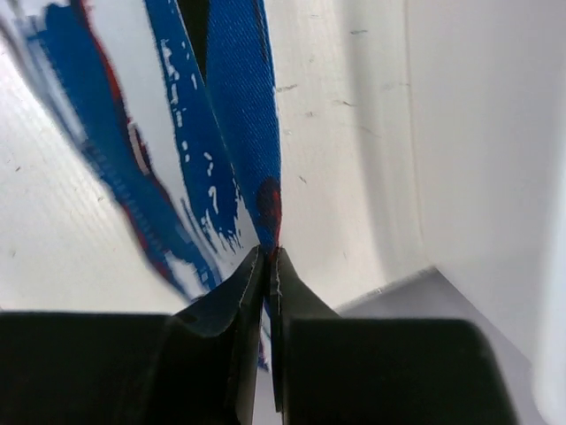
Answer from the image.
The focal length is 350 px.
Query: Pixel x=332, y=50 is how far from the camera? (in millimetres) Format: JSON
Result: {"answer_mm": 227}
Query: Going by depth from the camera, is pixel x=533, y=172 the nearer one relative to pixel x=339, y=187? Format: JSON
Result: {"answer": true}
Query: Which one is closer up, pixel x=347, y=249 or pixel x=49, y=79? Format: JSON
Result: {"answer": "pixel x=49, y=79"}
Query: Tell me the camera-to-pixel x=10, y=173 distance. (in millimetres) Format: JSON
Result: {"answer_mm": 204}
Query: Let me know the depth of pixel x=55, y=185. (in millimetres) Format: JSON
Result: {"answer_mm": 213}
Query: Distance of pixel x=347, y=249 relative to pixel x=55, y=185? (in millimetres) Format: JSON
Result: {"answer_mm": 214}
